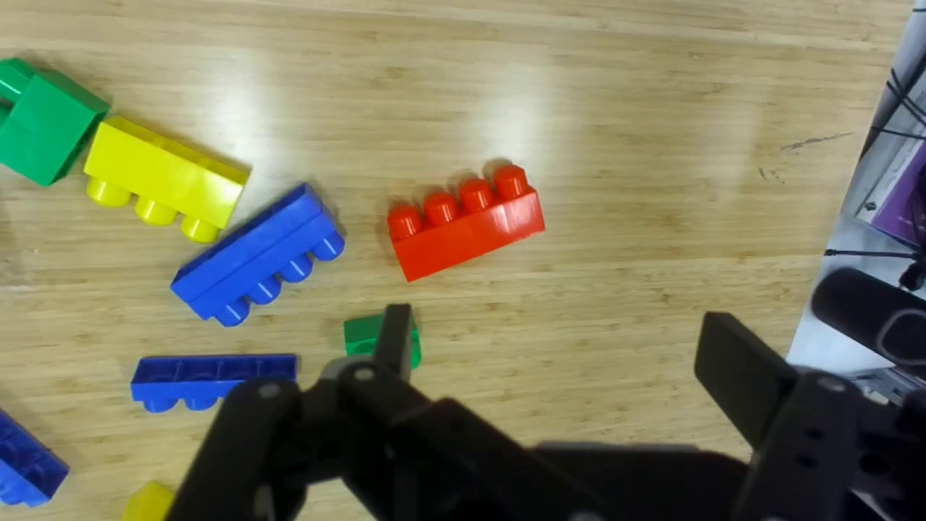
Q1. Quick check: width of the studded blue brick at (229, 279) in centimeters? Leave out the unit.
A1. 6.0

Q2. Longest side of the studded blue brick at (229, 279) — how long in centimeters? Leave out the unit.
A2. 12.9

